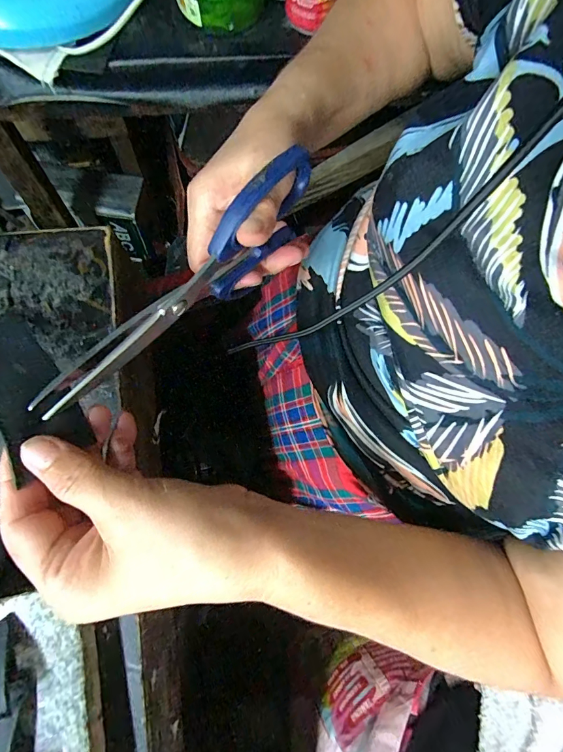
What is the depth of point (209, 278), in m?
0.204
